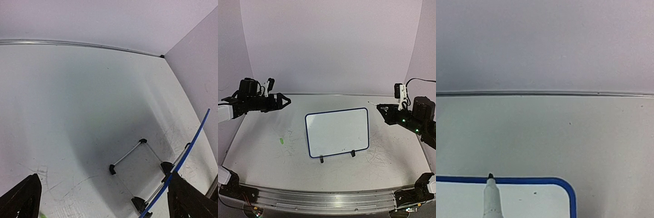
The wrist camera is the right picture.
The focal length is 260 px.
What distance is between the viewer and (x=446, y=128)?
673mm

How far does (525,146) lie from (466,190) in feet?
1.015

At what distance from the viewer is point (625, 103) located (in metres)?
0.577

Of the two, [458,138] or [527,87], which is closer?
[458,138]

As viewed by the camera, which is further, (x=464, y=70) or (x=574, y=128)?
(x=464, y=70)

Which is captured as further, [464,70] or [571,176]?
[464,70]

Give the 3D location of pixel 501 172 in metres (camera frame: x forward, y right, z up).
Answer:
(0.503, -0.086, -0.130)

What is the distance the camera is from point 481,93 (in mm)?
780

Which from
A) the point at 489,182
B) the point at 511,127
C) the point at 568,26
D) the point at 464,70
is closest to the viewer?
the point at 489,182

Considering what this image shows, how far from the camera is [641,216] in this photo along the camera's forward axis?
36.4 centimetres

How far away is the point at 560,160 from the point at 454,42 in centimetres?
47.2

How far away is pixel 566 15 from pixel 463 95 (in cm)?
44.1

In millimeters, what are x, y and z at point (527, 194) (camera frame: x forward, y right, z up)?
(230, -15, -80)

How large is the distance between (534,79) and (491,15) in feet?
0.693

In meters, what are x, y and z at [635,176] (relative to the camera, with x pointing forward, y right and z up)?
(0.424, 0.161, -0.114)

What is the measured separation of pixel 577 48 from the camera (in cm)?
59.9

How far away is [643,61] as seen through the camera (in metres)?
0.557

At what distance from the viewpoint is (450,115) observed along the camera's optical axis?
719mm

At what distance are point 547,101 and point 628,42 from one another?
0.249 m

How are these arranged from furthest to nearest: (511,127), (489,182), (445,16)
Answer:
(445,16) > (511,127) > (489,182)

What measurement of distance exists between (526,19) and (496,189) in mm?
532

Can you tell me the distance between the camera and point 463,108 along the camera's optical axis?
0.734 meters

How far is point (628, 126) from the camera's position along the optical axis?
0.520 metres
